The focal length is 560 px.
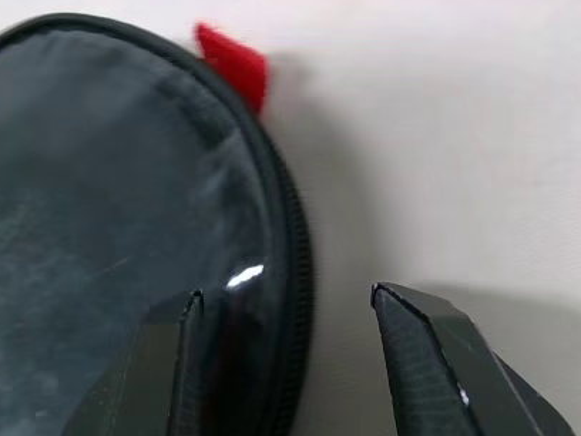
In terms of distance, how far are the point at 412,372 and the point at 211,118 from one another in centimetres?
6.6

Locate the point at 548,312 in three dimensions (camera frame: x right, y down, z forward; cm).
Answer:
(4.7, 1.8, 10.7)

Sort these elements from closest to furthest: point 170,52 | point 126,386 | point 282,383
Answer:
point 126,386 → point 282,383 → point 170,52

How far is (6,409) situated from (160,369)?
0.055 metres

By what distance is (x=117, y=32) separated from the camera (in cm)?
13.7

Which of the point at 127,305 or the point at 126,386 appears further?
the point at 127,305

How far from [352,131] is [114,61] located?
0.195ft

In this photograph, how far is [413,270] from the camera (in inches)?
4.61

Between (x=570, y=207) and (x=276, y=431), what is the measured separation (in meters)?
0.073

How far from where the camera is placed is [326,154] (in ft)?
0.447

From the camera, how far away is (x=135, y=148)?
122 mm

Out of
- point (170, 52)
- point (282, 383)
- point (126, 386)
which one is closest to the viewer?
point (126, 386)

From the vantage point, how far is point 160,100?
0.412ft

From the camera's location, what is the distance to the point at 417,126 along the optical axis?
0.134 meters

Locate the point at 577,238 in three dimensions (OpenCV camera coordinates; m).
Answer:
(0.055, 0.004, 0.113)

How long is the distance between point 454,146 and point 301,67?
0.047 m

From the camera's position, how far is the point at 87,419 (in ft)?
0.212

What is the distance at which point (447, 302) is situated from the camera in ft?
0.284

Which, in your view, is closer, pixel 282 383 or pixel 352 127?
pixel 282 383

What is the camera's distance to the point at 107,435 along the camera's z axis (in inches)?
2.45

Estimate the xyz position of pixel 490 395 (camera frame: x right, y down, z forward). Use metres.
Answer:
(0.024, 0.021, 0.069)

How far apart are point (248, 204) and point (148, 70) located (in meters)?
0.046
